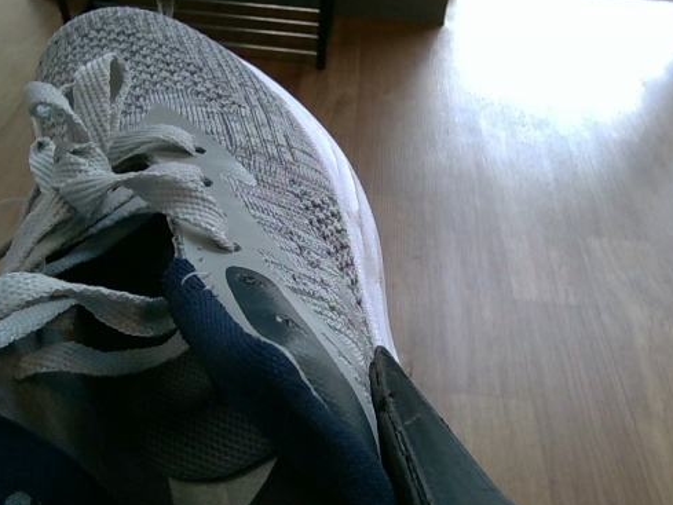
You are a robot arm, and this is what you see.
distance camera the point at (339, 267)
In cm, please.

Close to 11.6 cm.

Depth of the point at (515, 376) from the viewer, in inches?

25.5 in.

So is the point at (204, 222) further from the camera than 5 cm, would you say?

Yes.

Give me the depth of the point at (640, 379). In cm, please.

66.6 cm.

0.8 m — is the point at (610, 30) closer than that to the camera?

No.

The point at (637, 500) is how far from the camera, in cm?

I'd estimate 56.8 cm.

